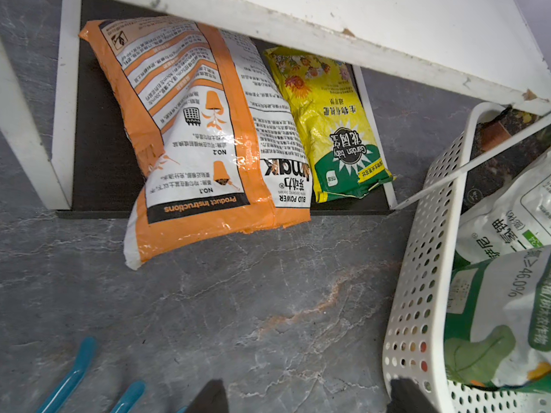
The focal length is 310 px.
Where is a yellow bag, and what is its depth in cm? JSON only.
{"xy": [312, 79], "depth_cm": 28.5}
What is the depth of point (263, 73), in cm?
23.5
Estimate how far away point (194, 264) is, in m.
0.234
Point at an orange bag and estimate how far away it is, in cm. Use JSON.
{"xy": [207, 117], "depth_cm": 19.0}
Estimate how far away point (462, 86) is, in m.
0.160
